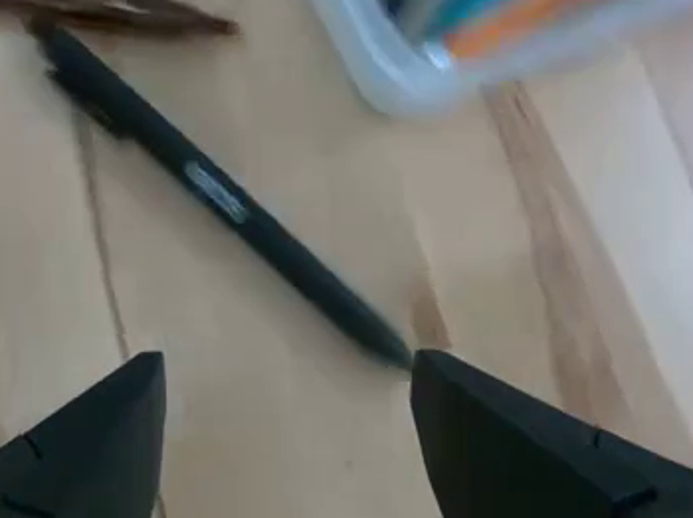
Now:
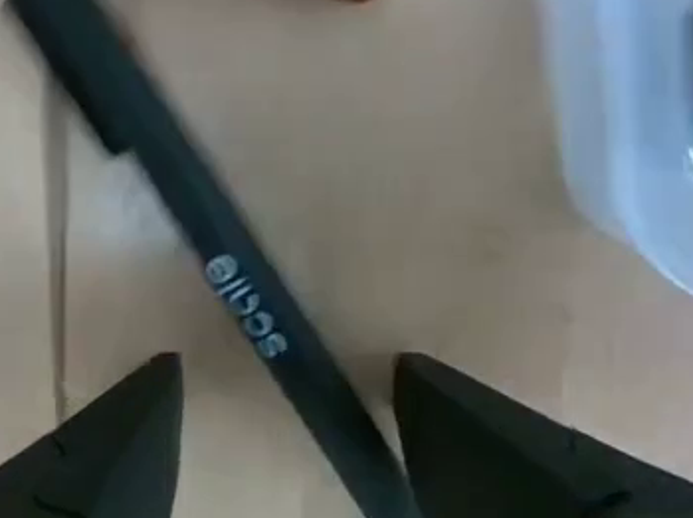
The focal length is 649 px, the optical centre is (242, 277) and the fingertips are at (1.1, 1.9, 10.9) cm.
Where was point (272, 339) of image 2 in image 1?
[238, 207]
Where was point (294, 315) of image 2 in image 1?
[246, 198]
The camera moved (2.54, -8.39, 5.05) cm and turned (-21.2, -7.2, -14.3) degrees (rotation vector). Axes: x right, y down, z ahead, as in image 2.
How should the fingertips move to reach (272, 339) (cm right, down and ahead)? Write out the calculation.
Same point in image 1: (238, 207)
Lens distortion: small
Corrected for the turn = (238, 207) rotated by (21.2, 7.2, 14.3) degrees = (377, -46)
Shift in y = -46 - 339 = -385 px
Pixels from centre = -46 - 277 = -323 px
Depth = (focal length × move down - pixels from centre × move ahead) / shift = (649 × (-8.39) - (-323) × 5.05) / (-385) = (-5445.11 - (-1631.15)) / (-385) = -3813.96 / (-385) = 9.9 cm
Right of the camera = (x - centre x) × depth / focal length = (272 - 242) × 9.9 / 649 = 0.5 cm
Down from the camera = (y - centre y) × depth / focal length = (339 - 277) × 9.9 / 649 = 0.9 cm
Offset = (right, down, depth) - fingertips = (0.5, 0.9, 9.9) - (1.1, 1.9, 10.9) = (-0.6, -1.0, -1.0) cm
Would closing now pinch that exact spot? maybe
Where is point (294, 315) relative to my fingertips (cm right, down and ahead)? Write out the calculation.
Same point in image 1: (246, 198)
Lens distortion: small
Corrected for the turn = (246, 198) rotated by (21.2, 7.2, 14.3) degrees = (389, -55)
Shift in y = -55 - 315 = -370 px
Pixels from centre = -55 - 277 = -332 px
Depth = (focal length × move down - pixels from centre × move ahead) / shift = (649 × (-8.39) - (-332) × 5.05) / (-370) = (-5445.11 - (-1676.6)) / (-370) = -3768.51 / (-370) = 10.2 cm
Right of the camera = (x - centre x) × depth / focal length = (294 - 242) × 10.2 / 649 = 0.8 cm
Down from the camera = (y - centre y) × depth / focal length = (315 - 277) × 10.2 / 649 = 0.6 cm
Offset = (right, down, depth) - fingertips = (0.8, 0.6, 10.2) - (1.1, 1.9, 10.9) = (-0.3, -1.3, -0.7) cm
Would closing now pinch that exact spot? maybe
